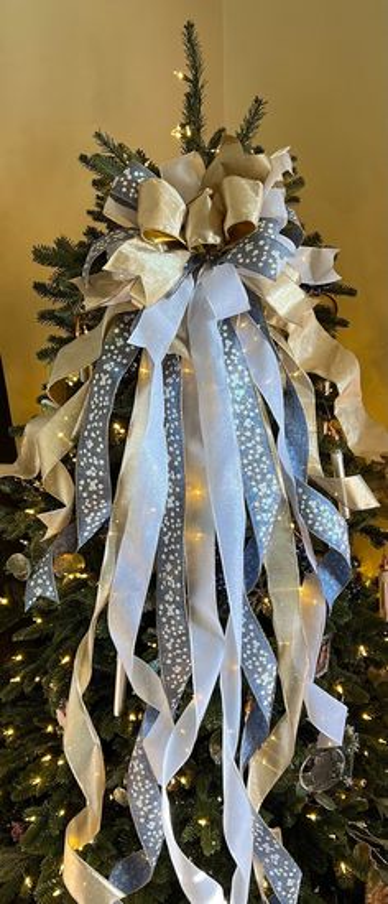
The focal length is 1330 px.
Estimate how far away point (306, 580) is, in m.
2.573
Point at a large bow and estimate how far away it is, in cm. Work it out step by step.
Location: (188, 213)
Opposite edges: (106, 265), (286, 152)
Size in pixels = sqrt((286 - 106)^2 + (265 - 152)^2) = 213 px
Real size: about 38.7 cm
Depth = focal length * real size / size in pixels = 1330 * 38.7 / 213 = 241.6 cm
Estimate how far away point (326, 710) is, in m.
2.518
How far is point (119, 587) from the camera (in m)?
2.440
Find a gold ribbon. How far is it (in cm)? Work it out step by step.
Location: (83, 674)
Opposite edges: (78, 901), (142, 358)
Size in pixels = sqrt((142 - 78)^2 + (901 - 358)^2) = 547 px
Real size: about 102.4 cm
Depth = focal length * real size / size in pixels = 1330 * 102.4 / 547 = 249.0 cm
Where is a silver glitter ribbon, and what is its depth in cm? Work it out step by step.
Location: (170, 647)
Opposite edges: (135, 890), (180, 361)
Size in pixels = sqrt((180 - 135)^2 + (890 - 361)^2) = 531 px
Real size: about 99.4 cm
Depth = focal length * real size / size in pixels = 1330 * 99.4 / 531 = 249.0 cm
